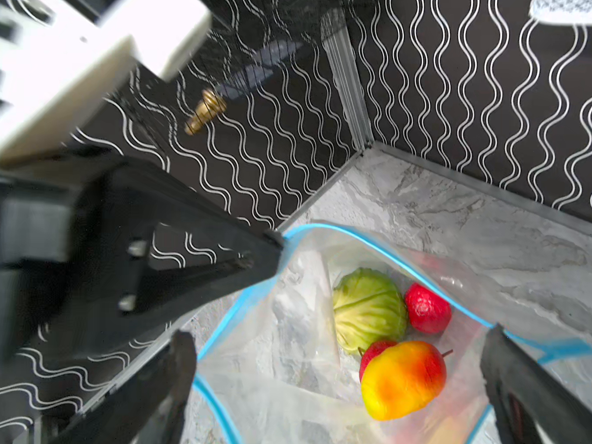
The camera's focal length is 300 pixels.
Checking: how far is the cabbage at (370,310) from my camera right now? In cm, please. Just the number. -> 33.9
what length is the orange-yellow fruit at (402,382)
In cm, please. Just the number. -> 7.9
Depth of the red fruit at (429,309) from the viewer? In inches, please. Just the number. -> 13.8
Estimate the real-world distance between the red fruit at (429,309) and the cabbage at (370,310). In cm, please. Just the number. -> 7.3
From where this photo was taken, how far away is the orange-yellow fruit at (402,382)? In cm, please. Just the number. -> 25.3
